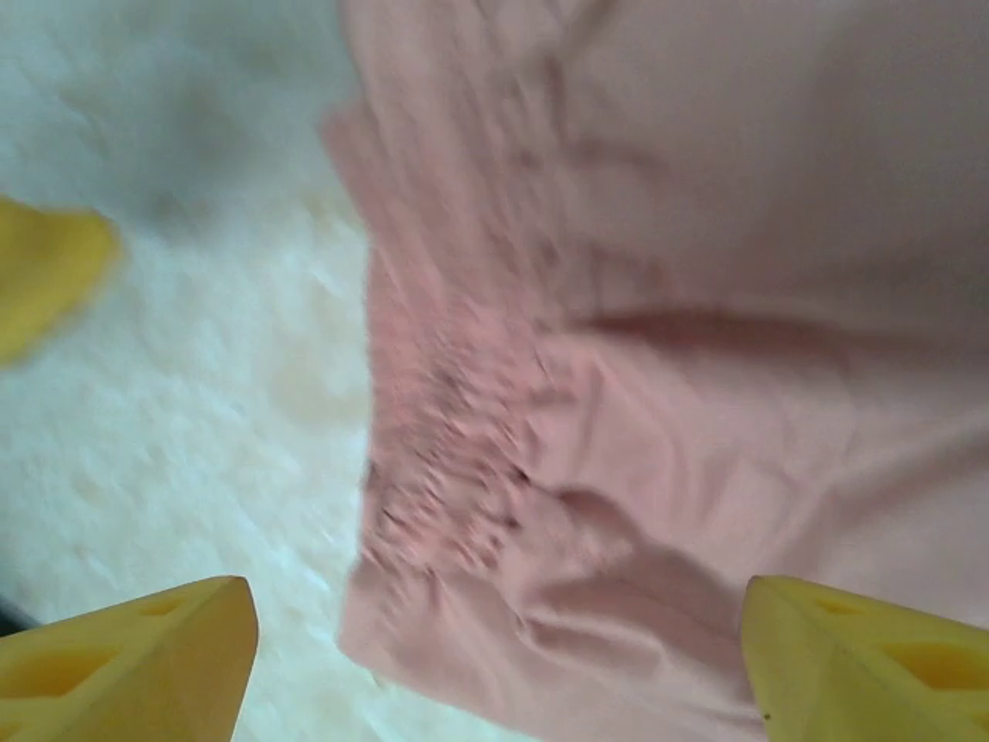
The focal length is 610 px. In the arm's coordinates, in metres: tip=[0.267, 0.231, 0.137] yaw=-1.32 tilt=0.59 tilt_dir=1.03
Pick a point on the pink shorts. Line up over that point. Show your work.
Pink shorts: at (677, 289)
Where the gripper would land: (635, 484)
Offset right in the image: about 0.013 m
Offset up in the image: about 0.056 m
Image right, in the arm's axes = (cos(yaw), sin(yaw)) = (cos(-1.32), sin(-1.32)) = (0.248, -0.969)
Image up, in the arm's axes = (-sin(yaw), cos(yaw)) = (0.969, 0.248)
Move = offset right * image right + offset up * image up = 0.013 * (0.248, -0.969) + 0.056 * (0.969, 0.248) = (0.057, 0.001) m
Goal = tip + move = (0.267, 0.231) + (0.057, 0.001) = (0.324, 0.232) m
Distance to move = sqrt(0.057^2 + 0.001^2) = 0.057 m
Lined up before moving (within 0.02 m)? 0.057 >= 0.02, so no
